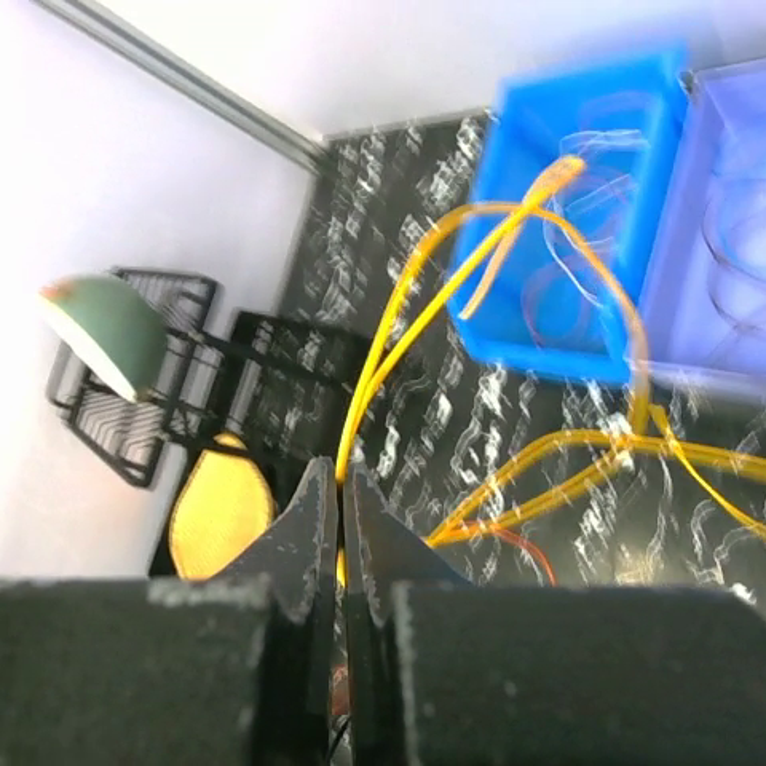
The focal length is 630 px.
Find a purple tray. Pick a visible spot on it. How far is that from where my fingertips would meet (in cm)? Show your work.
Where the fingertips would meet: pixel (340, 471), depth ≈ 14.9 cm
Purple tray: pixel (762, 182), depth ≈ 47.4 cm
Forward = object depth - fingertip depth = 47.4 - 14.9 = 32.5 cm
Right of the fingertips ≈ 32.0 cm
Down from the fingertips ≈ -17.8 cm
Total distance = sqrt(forward^2 + right^2 + down^2) = sqrt(32.5^2 + 32.0^2 + (-17.8)^2) = 49.0 cm
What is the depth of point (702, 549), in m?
0.454
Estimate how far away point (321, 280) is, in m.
0.846
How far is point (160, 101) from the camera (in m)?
0.801
